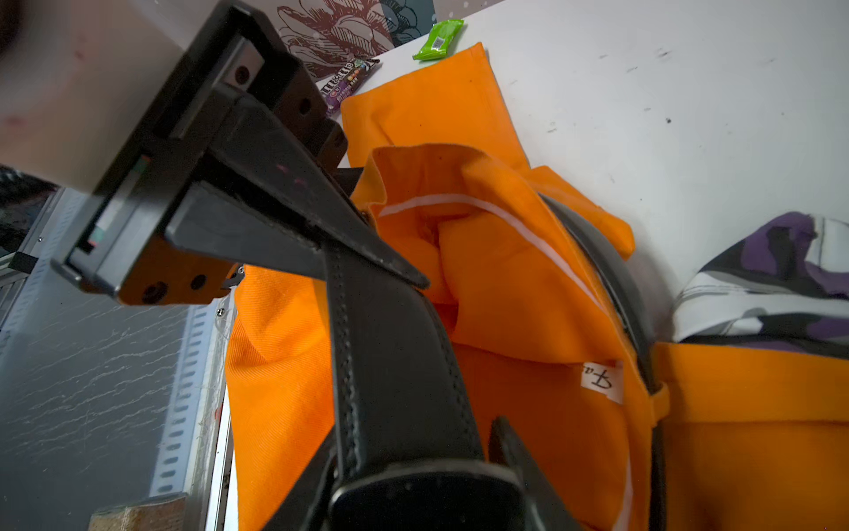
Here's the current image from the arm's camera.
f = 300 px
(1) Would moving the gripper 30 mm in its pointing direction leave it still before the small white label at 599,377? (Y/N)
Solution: Y
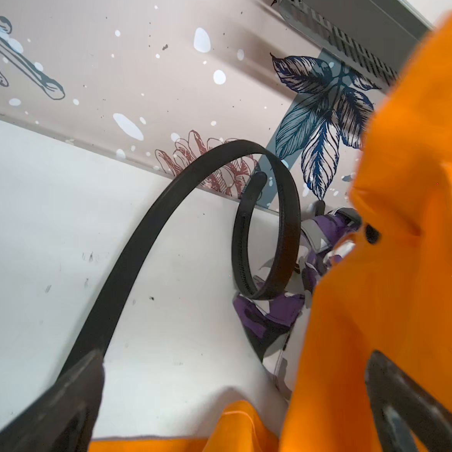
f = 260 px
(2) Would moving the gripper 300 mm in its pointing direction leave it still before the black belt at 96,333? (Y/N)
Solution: N
